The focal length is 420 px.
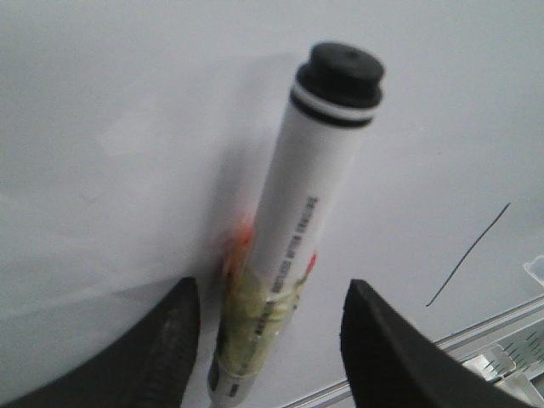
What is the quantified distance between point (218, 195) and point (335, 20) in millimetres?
44

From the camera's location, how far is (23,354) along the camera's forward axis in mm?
103

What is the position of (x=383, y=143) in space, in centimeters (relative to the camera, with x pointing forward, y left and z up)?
(10.5, -2.8, 1.1)

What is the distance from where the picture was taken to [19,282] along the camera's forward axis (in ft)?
0.28

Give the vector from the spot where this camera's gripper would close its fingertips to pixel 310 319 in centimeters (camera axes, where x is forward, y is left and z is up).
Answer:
(4.0, -1.5, -1.6)

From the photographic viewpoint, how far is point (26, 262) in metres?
0.08

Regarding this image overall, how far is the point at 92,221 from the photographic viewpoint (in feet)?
0.28

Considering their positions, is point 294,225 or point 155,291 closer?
point 294,225

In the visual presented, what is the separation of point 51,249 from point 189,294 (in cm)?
3.4

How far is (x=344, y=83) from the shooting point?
69mm

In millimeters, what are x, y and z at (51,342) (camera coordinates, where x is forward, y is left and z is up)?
(105, 55, -39)

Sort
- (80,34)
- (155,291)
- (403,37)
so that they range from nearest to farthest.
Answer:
(80,34) < (403,37) < (155,291)

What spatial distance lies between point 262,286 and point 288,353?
8.6cm

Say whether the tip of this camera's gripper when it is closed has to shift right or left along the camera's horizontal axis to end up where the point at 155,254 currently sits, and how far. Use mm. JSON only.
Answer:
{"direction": "left", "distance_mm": 27}

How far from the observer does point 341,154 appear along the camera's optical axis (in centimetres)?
7.7

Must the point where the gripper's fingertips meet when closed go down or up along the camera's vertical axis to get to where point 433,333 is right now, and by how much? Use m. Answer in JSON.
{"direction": "down", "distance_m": 0.054}

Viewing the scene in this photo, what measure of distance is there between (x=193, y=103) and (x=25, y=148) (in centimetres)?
2.8

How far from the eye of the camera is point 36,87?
6.2cm

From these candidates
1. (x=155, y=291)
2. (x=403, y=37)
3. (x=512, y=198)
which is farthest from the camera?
(x=512, y=198)

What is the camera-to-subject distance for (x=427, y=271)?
0.18 m

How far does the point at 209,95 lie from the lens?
0.07 meters

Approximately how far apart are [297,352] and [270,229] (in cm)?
10.5

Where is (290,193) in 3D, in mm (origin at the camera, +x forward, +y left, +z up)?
(82, -3, -1)

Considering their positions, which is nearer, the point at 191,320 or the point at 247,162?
the point at 247,162

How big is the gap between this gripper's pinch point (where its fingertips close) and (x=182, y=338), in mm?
26

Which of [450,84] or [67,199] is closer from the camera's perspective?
[67,199]
